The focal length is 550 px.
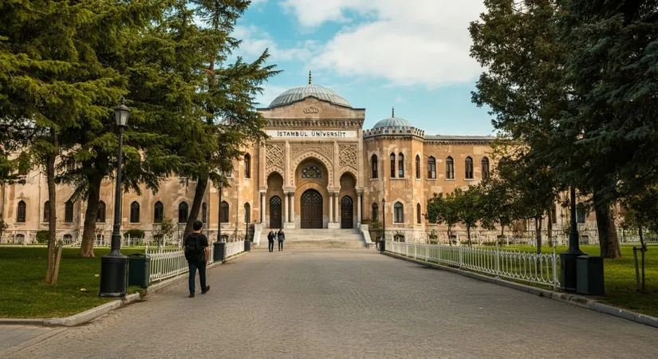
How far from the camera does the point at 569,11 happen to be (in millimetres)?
10195

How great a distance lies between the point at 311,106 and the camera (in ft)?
148

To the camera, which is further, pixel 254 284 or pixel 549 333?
pixel 254 284

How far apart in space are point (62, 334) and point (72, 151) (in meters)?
11.7

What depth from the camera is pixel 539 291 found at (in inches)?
446

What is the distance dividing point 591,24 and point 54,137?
11066 mm

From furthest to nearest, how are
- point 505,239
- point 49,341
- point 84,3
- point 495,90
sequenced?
point 505,239
point 495,90
point 84,3
point 49,341

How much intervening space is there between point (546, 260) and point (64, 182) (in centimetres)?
1771

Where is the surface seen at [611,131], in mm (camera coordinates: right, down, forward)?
(4286, -733, 8305)

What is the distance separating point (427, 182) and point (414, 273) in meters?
31.2

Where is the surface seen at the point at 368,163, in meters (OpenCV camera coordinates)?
(3.26, -1.30, 45.69)

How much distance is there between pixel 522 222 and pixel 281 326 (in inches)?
1570

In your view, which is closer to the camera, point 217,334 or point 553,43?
point 217,334

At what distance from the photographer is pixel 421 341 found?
652 centimetres

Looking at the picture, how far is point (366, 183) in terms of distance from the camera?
4578 centimetres

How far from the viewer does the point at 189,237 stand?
37.1ft

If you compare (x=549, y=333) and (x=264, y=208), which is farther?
(x=264, y=208)

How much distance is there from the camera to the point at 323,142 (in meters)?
45.0

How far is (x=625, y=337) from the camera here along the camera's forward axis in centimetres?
693

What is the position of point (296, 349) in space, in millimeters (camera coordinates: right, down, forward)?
(-365, 1890, 6102)

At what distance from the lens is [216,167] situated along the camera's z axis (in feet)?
79.5

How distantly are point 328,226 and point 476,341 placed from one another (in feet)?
123

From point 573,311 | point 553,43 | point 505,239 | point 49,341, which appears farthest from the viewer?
point 505,239
